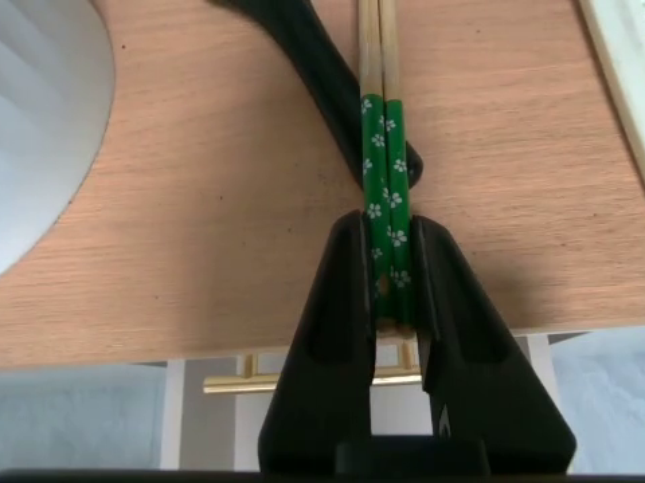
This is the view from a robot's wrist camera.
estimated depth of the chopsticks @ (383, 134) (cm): 14.3
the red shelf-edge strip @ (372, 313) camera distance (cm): not in the image
